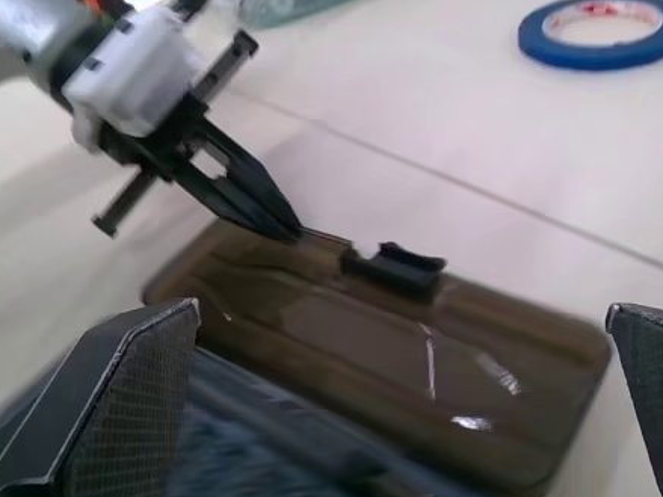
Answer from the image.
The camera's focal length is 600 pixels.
Is the spot at pixel <299, 126> less than 30 centimeters from the camera? Return a boolean.
false
The spot at pixel <317, 456> and the spot at pixel <323, 156>: which is further from the camera?
The spot at pixel <323, 156> is deeper.
how far away is the spot at pixel <352, 316> from the camera in this shot
I need it in cm.
The depth is 26.1 centimeters.
Work out how far the spot at pixel <598, 47> is from the camera's viewpoint. I need it in cm.
Roughly 41.2 centimeters from the viewpoint.
how far apart the spot at pixel <598, 47> and the spot at pixel <591, 65>
I need it in cm.
They're about 1.9 centimeters apart.
Is the spot at pixel <591, 65> farther from the camera than the spot at pixel <366, 384>, or is it the other way around?
The spot at pixel <591, 65> is the farther one.
